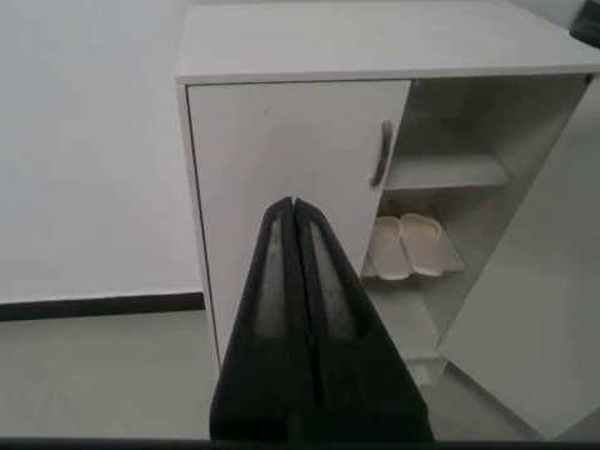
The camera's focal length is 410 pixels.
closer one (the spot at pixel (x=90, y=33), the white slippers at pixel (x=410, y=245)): the spot at pixel (x=90, y=33)
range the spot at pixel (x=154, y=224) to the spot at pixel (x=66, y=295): 33 centimetres
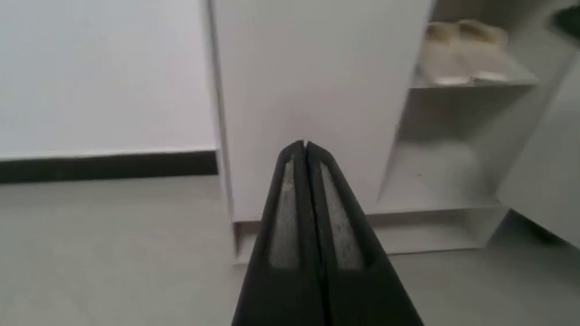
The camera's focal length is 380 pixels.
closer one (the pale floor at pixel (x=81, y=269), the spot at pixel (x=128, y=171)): the pale floor at pixel (x=81, y=269)
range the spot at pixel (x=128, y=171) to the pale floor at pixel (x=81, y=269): 23 centimetres
